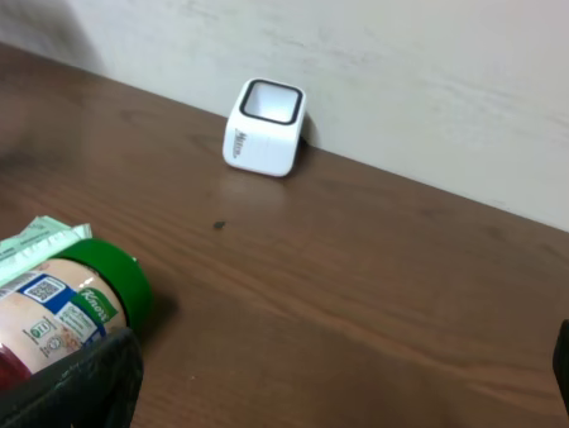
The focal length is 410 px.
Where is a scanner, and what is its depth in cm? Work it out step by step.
Position in the image: (266, 127)
Endpoints: (228, 118), (301, 135)
Apparent size = √((301 - 228)² + (135 - 118)²) = 75 px
Real size ≈ 8.5 cm
Distance = focal length × real size / apparent size = 410 × 8.5 / 75 = 46.5 cm
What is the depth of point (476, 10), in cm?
49.0
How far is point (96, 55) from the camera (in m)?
0.63
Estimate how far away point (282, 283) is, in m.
0.35
